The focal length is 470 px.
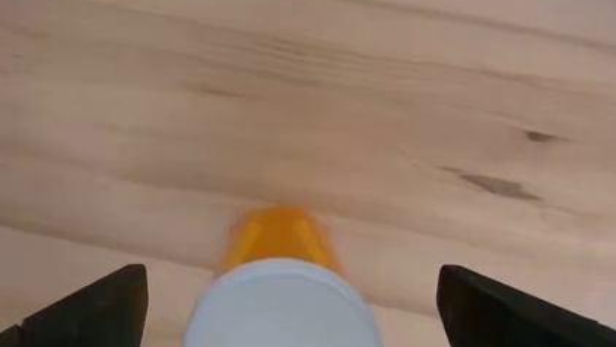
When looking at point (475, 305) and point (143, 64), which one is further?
point (143, 64)

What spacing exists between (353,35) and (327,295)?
0.295 feet

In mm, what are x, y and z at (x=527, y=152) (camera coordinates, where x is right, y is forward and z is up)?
(72, 166, 7)

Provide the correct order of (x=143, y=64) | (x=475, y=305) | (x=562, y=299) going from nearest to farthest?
(x=475, y=305), (x=143, y=64), (x=562, y=299)

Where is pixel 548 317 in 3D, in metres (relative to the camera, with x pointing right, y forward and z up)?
(0.039, 0.080, -0.024)

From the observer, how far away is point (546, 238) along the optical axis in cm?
17.1

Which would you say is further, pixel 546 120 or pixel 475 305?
pixel 546 120

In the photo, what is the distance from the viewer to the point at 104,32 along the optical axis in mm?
149

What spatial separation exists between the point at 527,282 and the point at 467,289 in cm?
9.1

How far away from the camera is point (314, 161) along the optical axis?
0.161 meters

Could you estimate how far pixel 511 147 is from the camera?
16.5 centimetres

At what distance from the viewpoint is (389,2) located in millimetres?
154

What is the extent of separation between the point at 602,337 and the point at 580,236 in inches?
4.33

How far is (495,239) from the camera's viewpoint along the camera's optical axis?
17.0 cm

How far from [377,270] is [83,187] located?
107mm

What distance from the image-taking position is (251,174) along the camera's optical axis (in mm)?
161

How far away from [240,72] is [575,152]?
0.114 meters

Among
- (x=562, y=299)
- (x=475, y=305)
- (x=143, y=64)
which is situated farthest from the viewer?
(x=562, y=299)

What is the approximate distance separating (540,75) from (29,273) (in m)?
0.188

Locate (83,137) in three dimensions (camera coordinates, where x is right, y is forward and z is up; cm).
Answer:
(-7.6, 15.4, 1.2)

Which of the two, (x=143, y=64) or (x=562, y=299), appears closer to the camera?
(x=143, y=64)

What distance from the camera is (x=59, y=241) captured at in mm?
160

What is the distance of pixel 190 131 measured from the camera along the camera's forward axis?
157 millimetres
